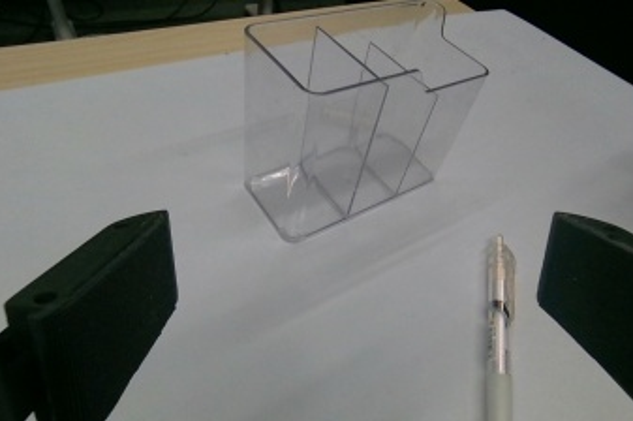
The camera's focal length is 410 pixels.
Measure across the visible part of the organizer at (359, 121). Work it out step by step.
Actual span ~ 13.8 cm
Edges: (245, 137), (475, 100)
Apparent span = sqrt((475 - 245)**2 + (137 - 100)**2) = 233 px
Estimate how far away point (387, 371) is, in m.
0.201
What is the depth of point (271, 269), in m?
0.227
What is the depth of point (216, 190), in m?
0.257
